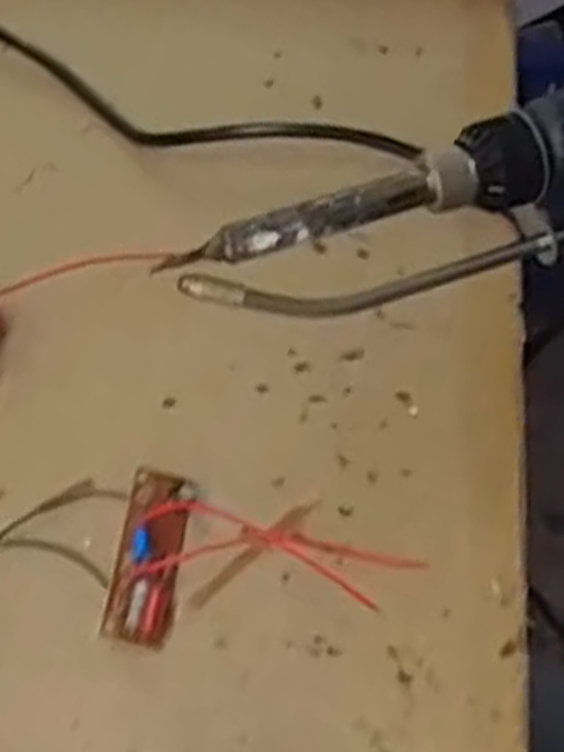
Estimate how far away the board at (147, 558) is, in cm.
30.1
